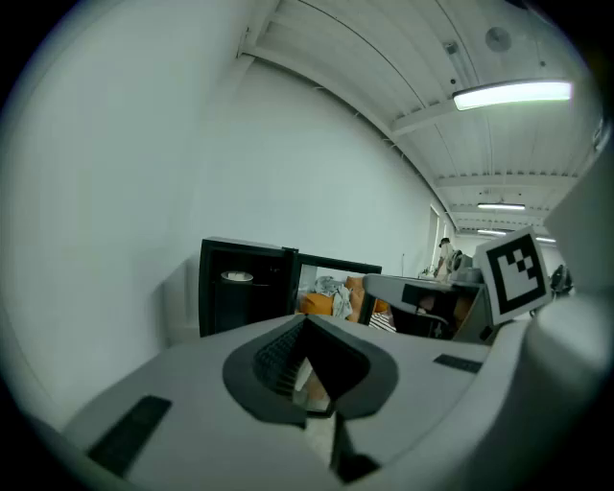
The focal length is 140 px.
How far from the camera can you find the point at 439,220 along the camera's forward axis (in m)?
3.019

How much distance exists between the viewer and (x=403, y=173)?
186.1 cm

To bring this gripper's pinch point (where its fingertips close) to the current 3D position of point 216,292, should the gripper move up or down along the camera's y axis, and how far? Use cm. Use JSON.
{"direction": "down", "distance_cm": 22.3}

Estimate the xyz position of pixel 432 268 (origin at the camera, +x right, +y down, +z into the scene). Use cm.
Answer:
(289.8, 52.4, 272.1)

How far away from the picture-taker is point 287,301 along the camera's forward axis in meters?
0.595

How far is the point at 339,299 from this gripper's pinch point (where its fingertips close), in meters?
1.103

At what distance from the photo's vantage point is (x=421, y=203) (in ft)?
7.455

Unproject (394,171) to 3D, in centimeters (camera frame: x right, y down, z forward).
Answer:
(124.2, -105.3, 173.5)

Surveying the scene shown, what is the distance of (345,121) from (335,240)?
1303mm

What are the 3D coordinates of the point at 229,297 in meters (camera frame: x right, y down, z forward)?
(-0.469, 0.320, 0.794)

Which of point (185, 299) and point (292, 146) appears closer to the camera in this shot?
point (185, 299)

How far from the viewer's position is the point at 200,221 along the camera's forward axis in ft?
2.627

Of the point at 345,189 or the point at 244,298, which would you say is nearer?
the point at 244,298

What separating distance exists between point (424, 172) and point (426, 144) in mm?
577

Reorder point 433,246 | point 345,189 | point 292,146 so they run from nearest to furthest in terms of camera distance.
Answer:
1. point 292,146
2. point 345,189
3. point 433,246

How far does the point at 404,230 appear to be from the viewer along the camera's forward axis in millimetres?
1977

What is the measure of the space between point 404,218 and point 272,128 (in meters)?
2.084

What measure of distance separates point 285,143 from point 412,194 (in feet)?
7.175

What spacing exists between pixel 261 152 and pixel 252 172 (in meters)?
0.167

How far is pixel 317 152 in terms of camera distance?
1.140 metres

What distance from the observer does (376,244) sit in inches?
64.95

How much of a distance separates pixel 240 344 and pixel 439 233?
15.592 ft

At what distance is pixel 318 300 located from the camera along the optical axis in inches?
41.59

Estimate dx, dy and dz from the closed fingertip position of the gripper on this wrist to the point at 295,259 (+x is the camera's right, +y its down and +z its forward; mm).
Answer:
(-51, 2, 456)

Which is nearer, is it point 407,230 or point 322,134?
point 322,134

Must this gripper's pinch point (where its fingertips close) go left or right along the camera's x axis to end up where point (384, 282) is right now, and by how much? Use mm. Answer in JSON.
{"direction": "right", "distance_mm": 88}

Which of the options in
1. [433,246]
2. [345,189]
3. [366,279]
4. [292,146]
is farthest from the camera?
[433,246]
